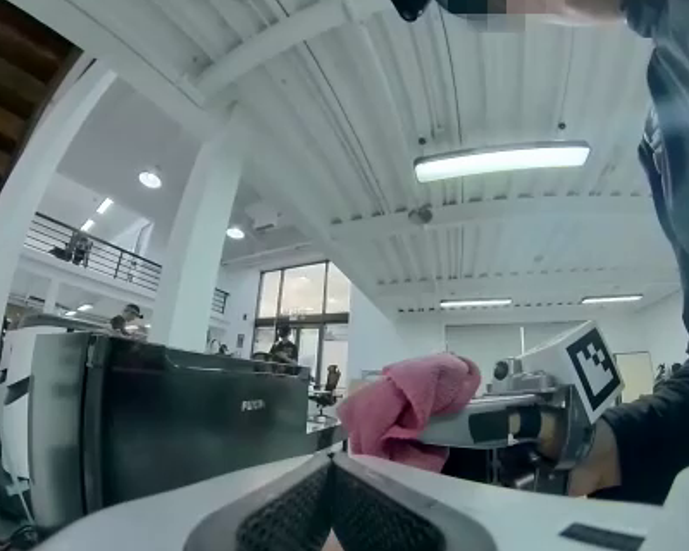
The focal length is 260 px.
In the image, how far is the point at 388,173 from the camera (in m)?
2.24

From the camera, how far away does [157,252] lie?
6.17m

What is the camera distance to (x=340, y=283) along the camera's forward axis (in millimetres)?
6643

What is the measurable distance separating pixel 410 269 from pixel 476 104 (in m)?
2.65

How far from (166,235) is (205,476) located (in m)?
7.69

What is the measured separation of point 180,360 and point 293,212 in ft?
7.51

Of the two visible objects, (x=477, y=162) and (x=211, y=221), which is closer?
(x=211, y=221)

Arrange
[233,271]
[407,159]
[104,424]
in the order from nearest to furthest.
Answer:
[104,424], [407,159], [233,271]

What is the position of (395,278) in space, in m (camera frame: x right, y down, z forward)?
(0.839, 0.032, 4.319)

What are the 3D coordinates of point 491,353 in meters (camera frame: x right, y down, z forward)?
(3.193, 1.575, 5.058)

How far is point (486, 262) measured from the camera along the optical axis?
3.54m

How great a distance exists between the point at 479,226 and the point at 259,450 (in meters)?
3.08

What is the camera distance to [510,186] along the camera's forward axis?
2.18 metres

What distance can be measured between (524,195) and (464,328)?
12.671 feet

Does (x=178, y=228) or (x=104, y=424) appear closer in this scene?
(x=104, y=424)

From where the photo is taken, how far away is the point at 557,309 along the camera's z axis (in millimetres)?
4764

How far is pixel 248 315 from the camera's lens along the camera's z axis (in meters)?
6.88

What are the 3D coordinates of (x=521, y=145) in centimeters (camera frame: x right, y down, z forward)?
(108.3, -84.1, 143.2)

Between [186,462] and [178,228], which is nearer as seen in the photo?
[186,462]

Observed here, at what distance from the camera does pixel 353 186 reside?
2.44 metres

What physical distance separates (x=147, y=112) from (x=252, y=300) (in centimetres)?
506.1

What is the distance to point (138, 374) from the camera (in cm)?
19.6

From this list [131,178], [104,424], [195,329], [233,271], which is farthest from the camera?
[233,271]
